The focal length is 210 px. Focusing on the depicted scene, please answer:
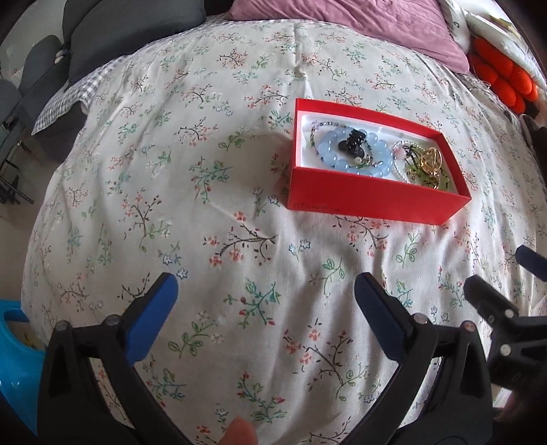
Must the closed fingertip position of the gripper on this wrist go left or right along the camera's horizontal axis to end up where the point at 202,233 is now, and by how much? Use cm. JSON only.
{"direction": "left", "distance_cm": 5.3}

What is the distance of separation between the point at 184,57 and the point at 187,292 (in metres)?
0.434

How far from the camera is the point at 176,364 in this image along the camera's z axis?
127 mm

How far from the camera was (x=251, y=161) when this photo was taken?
206 mm

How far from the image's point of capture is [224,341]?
0.138 metres

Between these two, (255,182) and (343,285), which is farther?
(255,182)

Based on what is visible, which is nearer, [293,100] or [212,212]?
[212,212]

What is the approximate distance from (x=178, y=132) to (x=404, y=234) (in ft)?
0.924

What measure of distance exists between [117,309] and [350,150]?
25.6cm

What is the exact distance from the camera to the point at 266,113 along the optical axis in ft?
0.779

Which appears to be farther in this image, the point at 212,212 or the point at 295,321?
the point at 212,212

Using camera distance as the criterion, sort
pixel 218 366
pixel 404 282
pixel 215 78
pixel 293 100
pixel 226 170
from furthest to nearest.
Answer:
pixel 215 78 → pixel 293 100 → pixel 226 170 → pixel 404 282 → pixel 218 366

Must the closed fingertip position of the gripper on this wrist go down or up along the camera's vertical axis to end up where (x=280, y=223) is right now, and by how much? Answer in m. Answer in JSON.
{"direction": "up", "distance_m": 0.028}

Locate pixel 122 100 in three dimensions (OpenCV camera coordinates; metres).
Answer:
(-0.307, -0.248, 0.328)

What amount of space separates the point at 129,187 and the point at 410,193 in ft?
0.939

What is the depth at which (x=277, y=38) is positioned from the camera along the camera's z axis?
305 mm

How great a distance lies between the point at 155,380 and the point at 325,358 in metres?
0.143

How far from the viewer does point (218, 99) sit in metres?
0.259

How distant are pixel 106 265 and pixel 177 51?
1.473 feet

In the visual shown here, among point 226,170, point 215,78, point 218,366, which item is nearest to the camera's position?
point 218,366

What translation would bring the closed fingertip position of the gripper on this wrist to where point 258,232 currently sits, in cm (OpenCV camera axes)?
(-0.5, -2.0, 4.6)

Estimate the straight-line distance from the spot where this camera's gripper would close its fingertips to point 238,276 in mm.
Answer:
39

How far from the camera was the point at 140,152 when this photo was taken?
234 millimetres

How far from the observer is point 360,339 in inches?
5.31

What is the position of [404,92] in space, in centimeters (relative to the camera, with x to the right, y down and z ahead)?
(25.1, -21.8, 26.6)

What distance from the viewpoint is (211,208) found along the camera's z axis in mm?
187

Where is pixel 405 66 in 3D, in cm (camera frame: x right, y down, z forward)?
(29.2, -30.9, 27.8)
